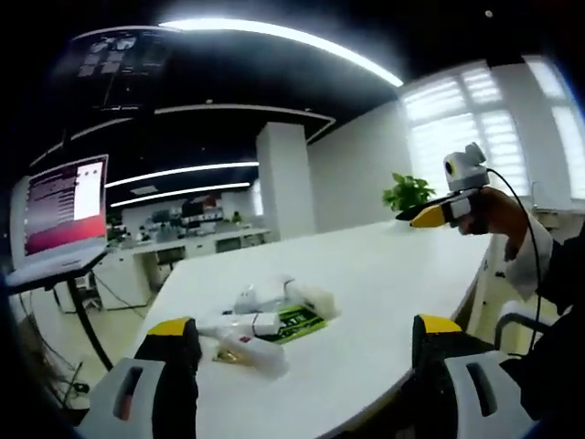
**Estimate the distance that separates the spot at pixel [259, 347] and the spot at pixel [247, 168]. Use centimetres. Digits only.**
564.1

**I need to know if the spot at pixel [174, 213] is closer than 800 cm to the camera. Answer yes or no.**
Yes

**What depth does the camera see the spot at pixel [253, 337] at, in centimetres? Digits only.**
23.1

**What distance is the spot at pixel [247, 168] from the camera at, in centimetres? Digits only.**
527.7

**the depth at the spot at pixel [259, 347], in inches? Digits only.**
8.2

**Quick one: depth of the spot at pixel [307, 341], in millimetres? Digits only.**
257

